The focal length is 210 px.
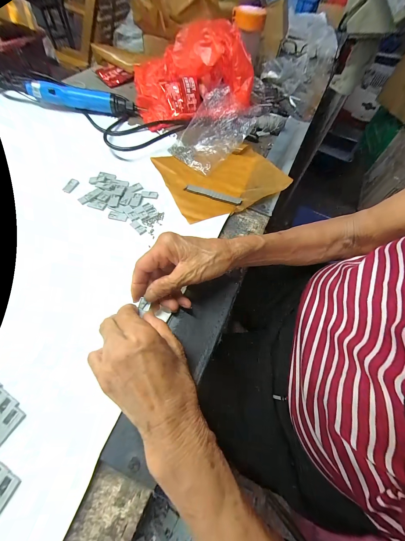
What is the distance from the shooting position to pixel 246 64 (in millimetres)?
429

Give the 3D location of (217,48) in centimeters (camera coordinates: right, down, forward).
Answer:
(2.9, -44.0, 41.7)

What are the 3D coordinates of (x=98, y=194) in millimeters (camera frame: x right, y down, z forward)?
(-168, -122, 340)

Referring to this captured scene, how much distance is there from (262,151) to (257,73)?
0.417 m

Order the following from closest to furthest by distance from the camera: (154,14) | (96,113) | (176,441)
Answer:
(176,441)
(96,113)
(154,14)

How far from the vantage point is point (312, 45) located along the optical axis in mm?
581

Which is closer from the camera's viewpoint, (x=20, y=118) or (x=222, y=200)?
(x=222, y=200)

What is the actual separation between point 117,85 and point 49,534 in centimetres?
81.2

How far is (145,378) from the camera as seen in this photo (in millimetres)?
149

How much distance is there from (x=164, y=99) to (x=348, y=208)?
1.844 metres

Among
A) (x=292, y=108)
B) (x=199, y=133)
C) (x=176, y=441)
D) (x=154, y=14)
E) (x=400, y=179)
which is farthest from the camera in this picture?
(x=400, y=179)

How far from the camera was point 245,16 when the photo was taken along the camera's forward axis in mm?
488

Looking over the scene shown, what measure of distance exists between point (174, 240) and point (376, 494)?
0.272 m

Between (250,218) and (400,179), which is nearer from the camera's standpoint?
(250,218)

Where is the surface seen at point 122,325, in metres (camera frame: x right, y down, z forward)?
(-0.065, 0.045, 0.172)

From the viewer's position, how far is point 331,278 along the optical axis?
0.902 feet

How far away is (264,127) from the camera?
458 millimetres

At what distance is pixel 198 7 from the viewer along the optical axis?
21.81 inches

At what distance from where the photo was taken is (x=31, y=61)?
2.360 feet

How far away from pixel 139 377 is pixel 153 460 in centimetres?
5.9

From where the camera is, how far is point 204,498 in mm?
140

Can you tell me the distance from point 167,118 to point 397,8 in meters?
0.475

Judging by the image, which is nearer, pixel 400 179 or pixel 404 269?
pixel 404 269
